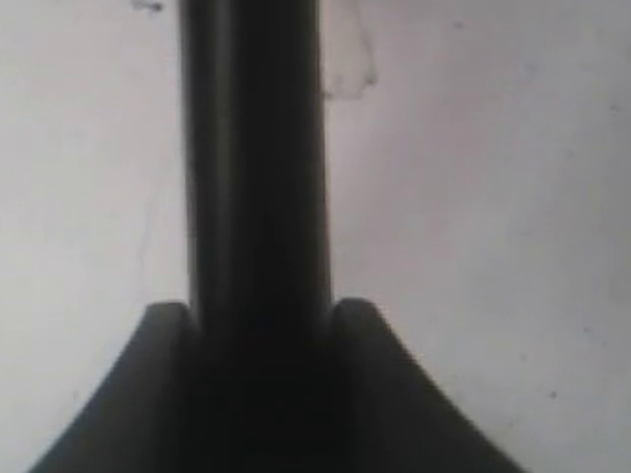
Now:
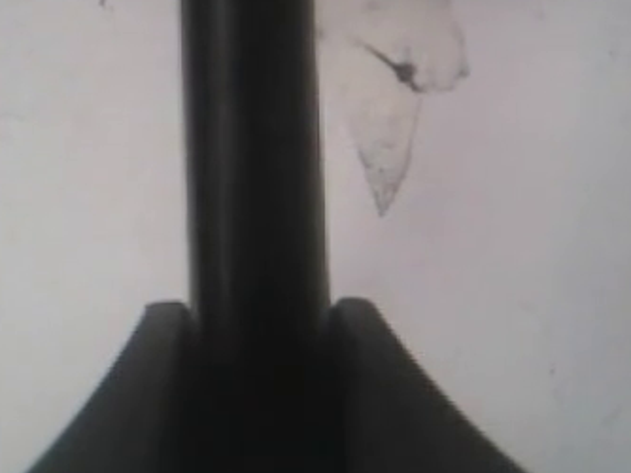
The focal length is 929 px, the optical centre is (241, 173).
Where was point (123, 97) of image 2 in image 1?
[4, 91]
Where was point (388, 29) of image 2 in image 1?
hidden
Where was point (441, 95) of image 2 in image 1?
[347, 103]
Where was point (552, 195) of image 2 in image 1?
[460, 211]
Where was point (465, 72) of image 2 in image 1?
[373, 81]
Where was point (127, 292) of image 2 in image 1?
[17, 288]
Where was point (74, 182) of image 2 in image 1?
out of view
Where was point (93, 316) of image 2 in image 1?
out of view
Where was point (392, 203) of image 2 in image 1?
hidden
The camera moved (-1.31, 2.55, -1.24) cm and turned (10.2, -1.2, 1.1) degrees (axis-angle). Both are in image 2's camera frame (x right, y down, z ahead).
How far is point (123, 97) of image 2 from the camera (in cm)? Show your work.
In image 1: (4, 91)
Lens distortion: small
With the camera's turn undone = (4, 91) rotated by (-10.2, 1.2, -1.1) degrees = (25, 261)
Disparity in y = 261 − 97 = 164 px
Pixels from centre = 261 − 173 = 88 px
Depth = (focal length × move down − pixels from centre × move ahead) ÷ disparity = (929 × 2.55 − 88 × (-1.24)) ÷ 164 = (2368.95 − (-109.12)) ÷ 164 = 2478.07 ÷ 164 = 15.1 cm
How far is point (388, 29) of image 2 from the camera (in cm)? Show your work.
In image 1: hidden, so can't triangulate
Estimated depth ≈ 14.3 cm
